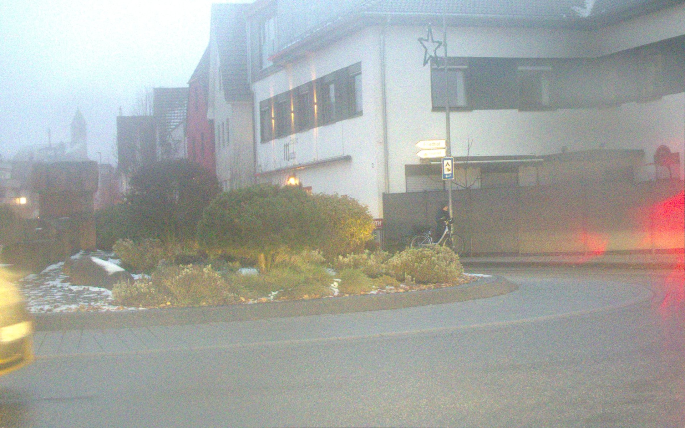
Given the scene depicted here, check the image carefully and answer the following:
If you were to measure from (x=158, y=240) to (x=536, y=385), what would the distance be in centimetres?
930

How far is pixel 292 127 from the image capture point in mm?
48834

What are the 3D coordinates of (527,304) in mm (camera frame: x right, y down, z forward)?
(2404, 1208, 15732)

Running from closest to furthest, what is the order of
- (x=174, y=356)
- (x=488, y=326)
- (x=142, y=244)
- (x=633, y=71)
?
(x=174, y=356) < (x=488, y=326) < (x=142, y=244) < (x=633, y=71)

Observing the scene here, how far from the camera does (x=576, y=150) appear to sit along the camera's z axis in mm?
40214

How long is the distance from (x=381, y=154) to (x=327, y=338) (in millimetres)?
26945

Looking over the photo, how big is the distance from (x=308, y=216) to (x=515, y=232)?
779 inches

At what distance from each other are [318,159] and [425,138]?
383 inches

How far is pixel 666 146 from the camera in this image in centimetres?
3737

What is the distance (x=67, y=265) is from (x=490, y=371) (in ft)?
29.3

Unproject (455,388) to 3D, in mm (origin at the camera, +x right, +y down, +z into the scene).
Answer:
(868, 1337, 9182)

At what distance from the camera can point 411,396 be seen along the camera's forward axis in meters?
8.87

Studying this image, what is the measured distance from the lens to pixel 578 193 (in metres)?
33.7

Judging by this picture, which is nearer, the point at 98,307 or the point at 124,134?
the point at 98,307

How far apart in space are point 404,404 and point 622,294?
959cm

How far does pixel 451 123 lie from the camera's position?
38.8 meters

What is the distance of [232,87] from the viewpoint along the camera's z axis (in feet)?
204

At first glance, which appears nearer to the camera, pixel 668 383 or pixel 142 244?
pixel 668 383

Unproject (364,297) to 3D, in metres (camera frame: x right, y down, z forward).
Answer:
(0.30, 1.10, 15.37)

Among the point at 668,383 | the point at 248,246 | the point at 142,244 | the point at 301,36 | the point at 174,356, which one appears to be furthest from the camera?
the point at 301,36

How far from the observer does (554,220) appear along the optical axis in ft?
111

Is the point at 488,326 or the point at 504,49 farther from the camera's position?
the point at 504,49

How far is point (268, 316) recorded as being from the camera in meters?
13.7
